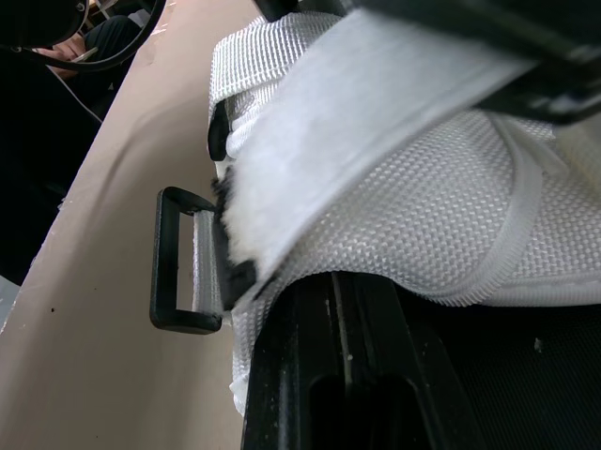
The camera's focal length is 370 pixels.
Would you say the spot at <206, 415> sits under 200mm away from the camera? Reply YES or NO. YES.
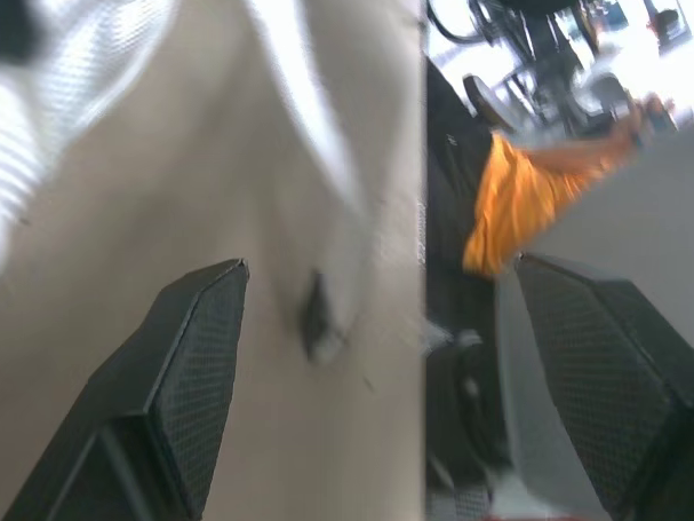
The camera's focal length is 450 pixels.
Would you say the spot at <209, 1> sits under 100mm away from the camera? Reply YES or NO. NO.
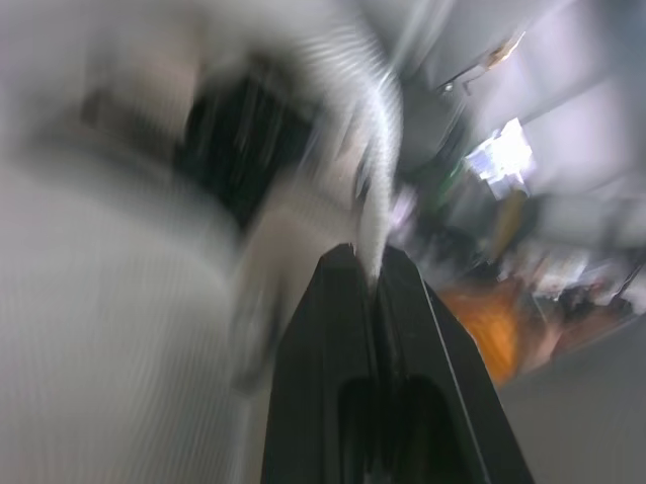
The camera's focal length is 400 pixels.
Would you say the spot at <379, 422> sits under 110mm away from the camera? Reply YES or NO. YES.
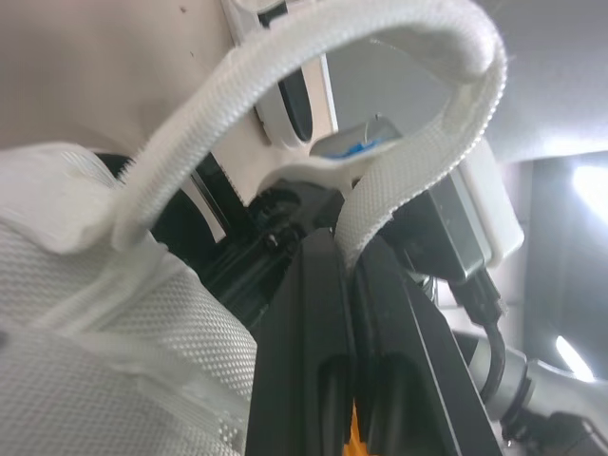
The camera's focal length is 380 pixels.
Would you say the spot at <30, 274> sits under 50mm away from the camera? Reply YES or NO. NO.
